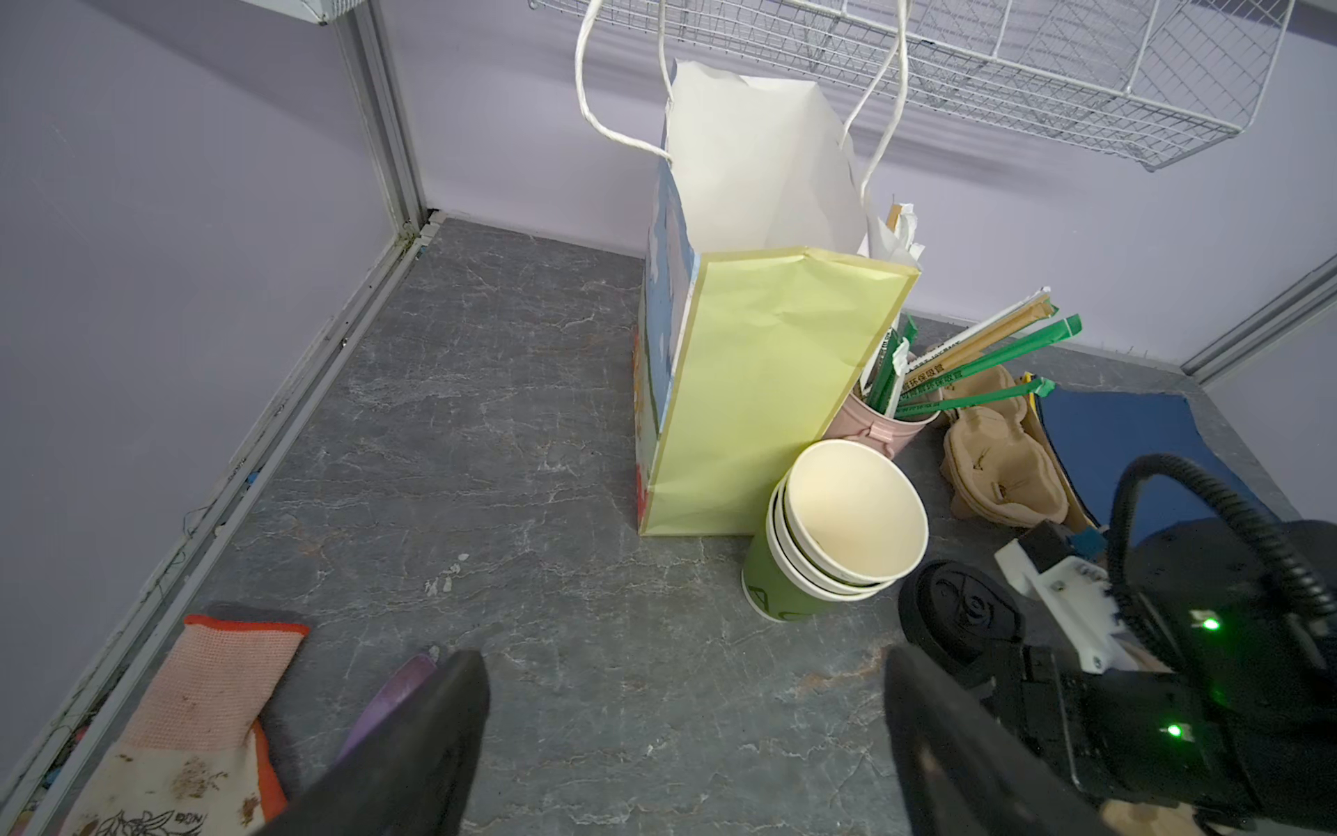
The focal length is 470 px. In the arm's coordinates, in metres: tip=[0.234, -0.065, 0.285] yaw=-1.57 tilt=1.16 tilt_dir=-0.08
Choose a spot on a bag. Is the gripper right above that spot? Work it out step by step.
Bag: pixel (782, 274)
Where the gripper would land: (590, 782)
Gap right in the image: about 0.054 m
Gap up in the image: about 0.162 m
Image right, in the arm's axes = (cos(yaw), sin(yaw)) = (cos(-1.57), sin(-1.57)) = (0.001, -1.000)
Image up, in the arm's axes = (-sin(yaw), cos(yaw)) = (1.000, 0.001)
Move = gap right * image right + gap up * image up = 0.054 * (0.001, -1.000) + 0.162 * (1.000, 0.001) = (0.162, -0.054) m
Target = tip + move = (0.234, -0.065) + (0.162, -0.054) = (0.396, -0.119) m
Length of the move = sqrt(0.162^2 + (-0.054)^2) = 0.171 m
Lined up (within 0.02 m)? 0.171 >= 0.02, so no
